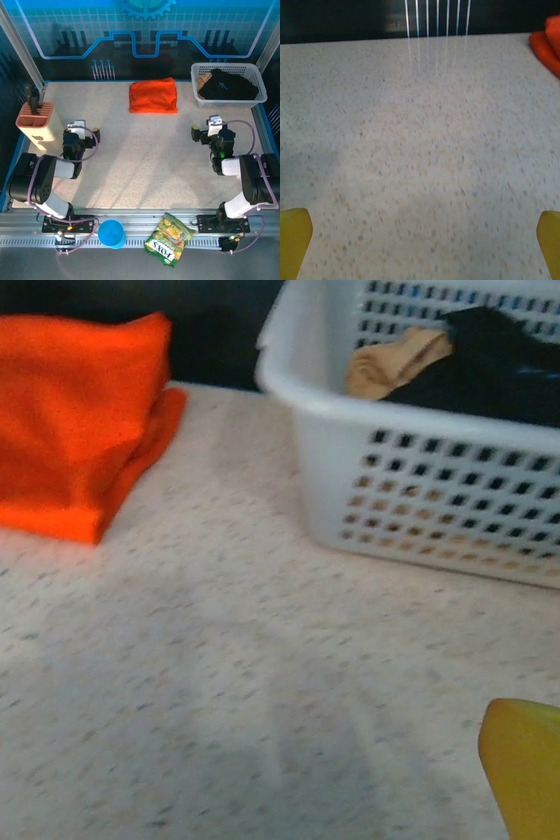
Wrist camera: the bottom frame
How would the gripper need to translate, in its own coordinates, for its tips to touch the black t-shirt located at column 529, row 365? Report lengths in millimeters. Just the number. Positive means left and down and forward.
-178, -39, +241
